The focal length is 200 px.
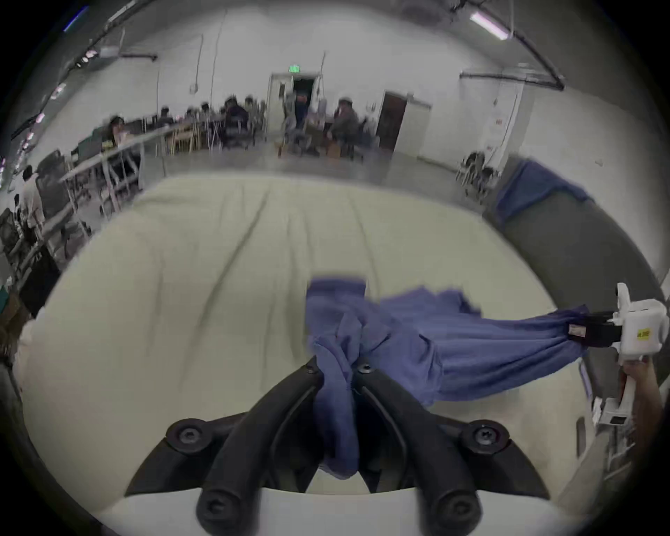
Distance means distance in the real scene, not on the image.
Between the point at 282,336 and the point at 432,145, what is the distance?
7835 millimetres

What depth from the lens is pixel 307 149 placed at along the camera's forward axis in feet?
10.819

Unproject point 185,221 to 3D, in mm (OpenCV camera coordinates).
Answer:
(-470, -147, 497)

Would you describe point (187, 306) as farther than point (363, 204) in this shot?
No

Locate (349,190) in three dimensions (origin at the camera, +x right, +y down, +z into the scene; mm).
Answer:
(62, -353, 854)

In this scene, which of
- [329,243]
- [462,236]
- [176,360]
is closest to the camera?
[176,360]

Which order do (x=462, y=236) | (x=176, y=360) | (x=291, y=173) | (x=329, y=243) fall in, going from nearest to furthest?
(x=176, y=360), (x=329, y=243), (x=462, y=236), (x=291, y=173)

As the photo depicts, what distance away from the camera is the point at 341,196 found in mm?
777

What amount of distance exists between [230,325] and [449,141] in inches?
323.36

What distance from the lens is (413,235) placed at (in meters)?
0.640

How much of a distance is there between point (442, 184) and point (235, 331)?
492.3 centimetres

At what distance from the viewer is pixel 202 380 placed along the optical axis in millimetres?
228

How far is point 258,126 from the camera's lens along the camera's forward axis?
3.827 m

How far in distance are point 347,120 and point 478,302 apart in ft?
12.694

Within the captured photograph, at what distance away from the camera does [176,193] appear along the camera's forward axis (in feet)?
2.093

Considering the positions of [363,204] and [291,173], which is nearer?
[363,204]

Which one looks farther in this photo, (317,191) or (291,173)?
(291,173)

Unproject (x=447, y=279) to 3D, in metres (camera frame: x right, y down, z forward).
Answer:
(0.315, 0.030, 0.500)

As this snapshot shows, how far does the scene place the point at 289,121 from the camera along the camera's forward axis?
277.3 centimetres

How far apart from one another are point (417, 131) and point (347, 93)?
2.642m

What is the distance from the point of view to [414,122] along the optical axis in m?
5.119

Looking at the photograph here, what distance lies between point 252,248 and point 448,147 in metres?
8.042

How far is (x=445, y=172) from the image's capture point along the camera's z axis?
550.4 centimetres
